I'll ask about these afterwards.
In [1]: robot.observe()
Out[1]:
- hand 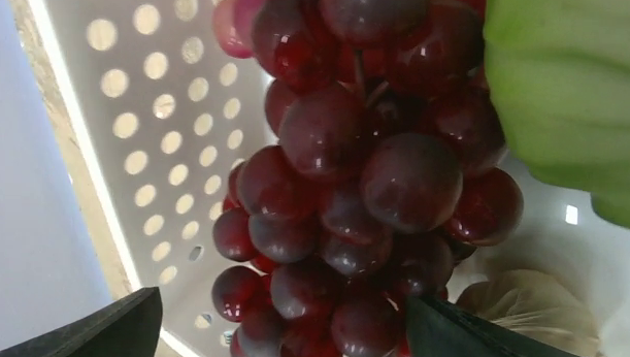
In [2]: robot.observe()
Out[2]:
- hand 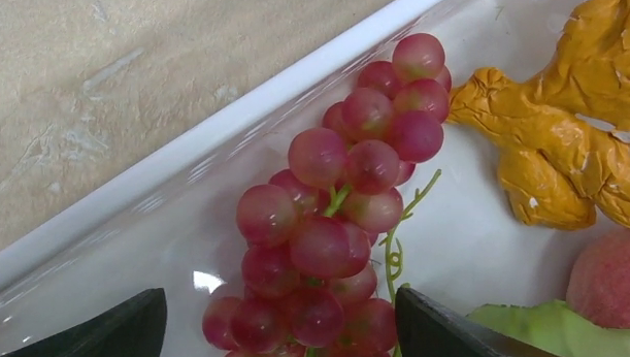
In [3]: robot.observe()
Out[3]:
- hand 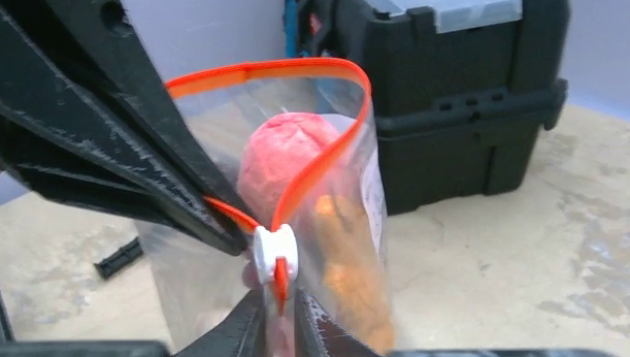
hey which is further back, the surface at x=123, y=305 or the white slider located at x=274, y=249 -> the surface at x=123, y=305
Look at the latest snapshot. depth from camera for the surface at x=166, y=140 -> approx. 13.0 cm
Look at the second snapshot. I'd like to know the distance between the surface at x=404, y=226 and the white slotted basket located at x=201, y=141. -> approx. 12.4 cm
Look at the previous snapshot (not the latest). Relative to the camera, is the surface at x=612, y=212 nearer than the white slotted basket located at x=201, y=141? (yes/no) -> no
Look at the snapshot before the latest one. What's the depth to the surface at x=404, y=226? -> approx. 19.1 cm
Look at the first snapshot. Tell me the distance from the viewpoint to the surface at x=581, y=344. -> approx. 13.7 cm
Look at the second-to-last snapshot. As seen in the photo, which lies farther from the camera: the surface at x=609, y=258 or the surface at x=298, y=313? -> the surface at x=609, y=258
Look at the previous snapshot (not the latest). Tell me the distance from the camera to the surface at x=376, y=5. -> approx. 19.5 cm
